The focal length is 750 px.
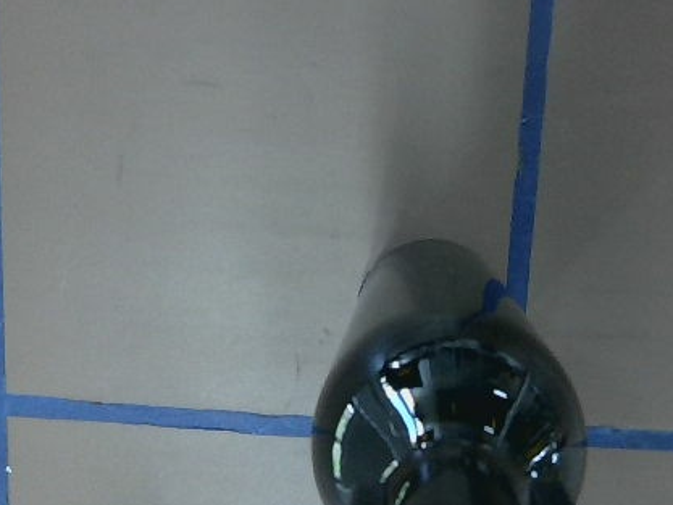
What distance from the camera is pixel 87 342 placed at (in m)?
0.36

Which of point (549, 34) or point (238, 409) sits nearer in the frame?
point (549, 34)

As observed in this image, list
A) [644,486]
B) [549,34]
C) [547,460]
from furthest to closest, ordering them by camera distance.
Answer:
[644,486], [549,34], [547,460]

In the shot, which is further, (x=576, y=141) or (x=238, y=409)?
(x=238, y=409)

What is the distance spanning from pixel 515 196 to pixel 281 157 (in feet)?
0.35

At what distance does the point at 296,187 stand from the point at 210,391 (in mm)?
105

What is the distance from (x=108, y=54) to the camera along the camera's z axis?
0.34 metres

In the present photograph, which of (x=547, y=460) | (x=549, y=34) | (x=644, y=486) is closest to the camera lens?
(x=547, y=460)

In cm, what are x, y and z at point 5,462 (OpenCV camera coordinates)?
(-15.9, 10.2, 37.5)

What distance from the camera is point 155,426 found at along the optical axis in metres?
0.36

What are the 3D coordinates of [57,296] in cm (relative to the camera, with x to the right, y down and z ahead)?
(-12.9, 2.0, 35.8)

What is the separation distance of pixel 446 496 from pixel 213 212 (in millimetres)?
221

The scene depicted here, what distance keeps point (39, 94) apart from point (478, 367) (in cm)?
25.0

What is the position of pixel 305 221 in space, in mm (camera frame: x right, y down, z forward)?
(-14, -14, 340)

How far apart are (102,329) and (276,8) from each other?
0.17 m

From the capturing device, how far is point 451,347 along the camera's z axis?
0.19 metres

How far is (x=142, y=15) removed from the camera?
332 millimetres

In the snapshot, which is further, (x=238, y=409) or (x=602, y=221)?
(x=238, y=409)

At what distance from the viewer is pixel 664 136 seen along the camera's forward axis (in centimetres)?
31.7

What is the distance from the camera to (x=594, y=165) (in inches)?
12.70

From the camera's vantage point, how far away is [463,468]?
159 mm

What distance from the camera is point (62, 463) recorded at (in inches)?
14.66

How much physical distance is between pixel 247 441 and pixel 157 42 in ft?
0.61
